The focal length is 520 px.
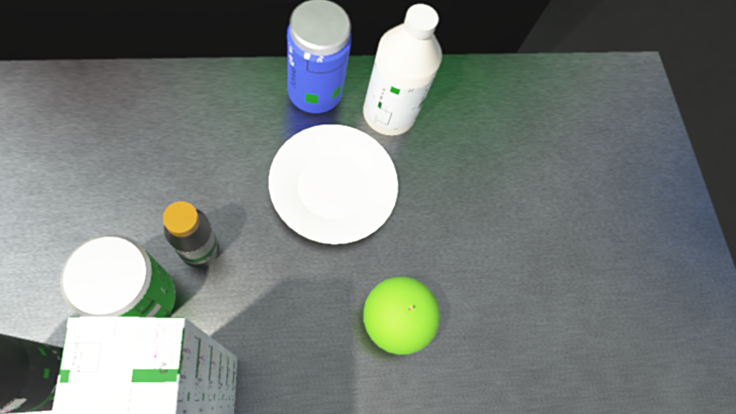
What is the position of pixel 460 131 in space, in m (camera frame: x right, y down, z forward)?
(0.117, -0.095, 0.657)

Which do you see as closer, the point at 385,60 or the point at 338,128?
the point at 385,60

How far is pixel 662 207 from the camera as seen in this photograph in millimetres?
658

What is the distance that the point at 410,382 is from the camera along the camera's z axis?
542 millimetres

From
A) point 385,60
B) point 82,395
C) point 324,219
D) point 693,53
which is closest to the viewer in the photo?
point 82,395

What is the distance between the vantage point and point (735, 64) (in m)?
1.956

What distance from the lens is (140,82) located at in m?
0.617

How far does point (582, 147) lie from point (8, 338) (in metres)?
0.647

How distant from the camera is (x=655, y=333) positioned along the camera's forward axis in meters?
0.599

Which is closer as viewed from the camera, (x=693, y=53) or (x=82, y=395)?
(x=82, y=395)

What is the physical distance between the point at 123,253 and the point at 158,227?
0.410 ft

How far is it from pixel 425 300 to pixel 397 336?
44 millimetres

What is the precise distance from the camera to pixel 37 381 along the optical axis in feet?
1.334

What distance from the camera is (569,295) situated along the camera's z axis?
1.971ft

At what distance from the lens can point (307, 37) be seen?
0.519 meters

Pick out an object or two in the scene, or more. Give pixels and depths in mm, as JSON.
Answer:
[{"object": "plate", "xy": [333, 184], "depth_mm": 603}, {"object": "jar", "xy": [317, 55], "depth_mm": 528}, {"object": "bottle", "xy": [403, 72], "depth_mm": 525}, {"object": "can", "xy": [116, 280], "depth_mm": 429}]

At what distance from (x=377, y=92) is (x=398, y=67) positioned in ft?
0.192

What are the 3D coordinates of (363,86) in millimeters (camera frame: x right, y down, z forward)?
(-6, -154, 660)
